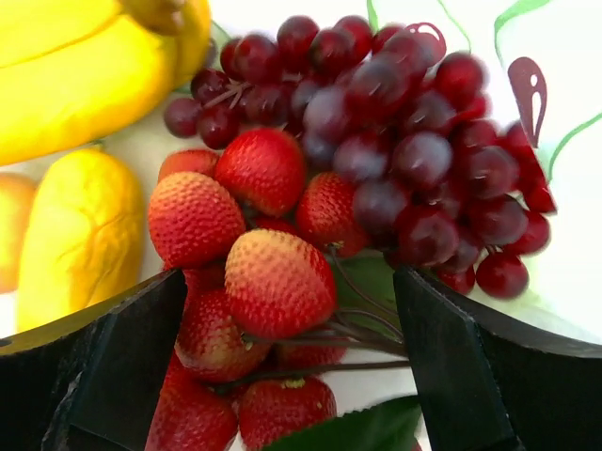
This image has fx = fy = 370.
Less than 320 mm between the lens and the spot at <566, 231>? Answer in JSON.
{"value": true}
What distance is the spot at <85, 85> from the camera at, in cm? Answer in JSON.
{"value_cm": 16.5}
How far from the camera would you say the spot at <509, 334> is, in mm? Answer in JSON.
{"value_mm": 78}
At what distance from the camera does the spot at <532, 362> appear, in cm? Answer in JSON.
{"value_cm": 6.0}
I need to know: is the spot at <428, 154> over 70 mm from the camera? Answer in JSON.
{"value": true}
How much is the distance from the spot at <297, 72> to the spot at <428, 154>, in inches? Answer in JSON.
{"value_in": 2.9}
